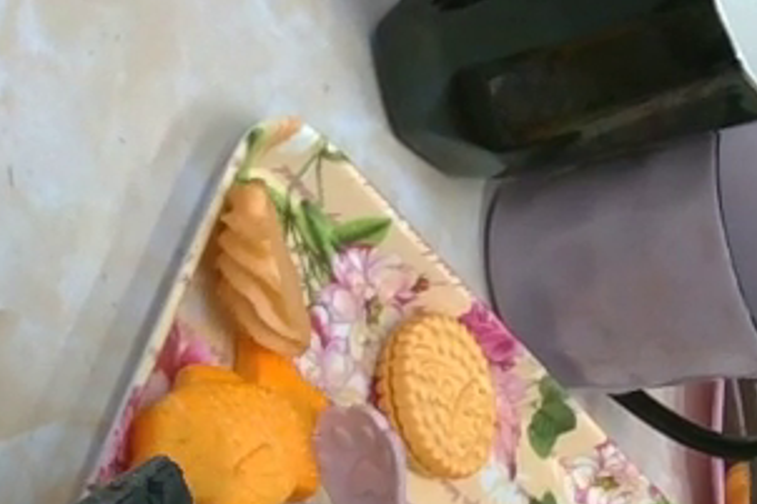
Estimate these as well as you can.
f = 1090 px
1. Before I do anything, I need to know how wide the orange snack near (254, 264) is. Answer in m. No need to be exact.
About 0.02 metres across.
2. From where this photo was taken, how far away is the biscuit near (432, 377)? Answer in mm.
I'd say 308 millimetres.
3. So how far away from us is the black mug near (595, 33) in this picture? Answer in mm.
Depth: 279 millimetres.
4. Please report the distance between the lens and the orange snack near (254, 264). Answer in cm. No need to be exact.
Depth: 25 centimetres.
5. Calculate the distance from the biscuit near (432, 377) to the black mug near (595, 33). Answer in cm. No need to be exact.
Approximately 10 centimetres.
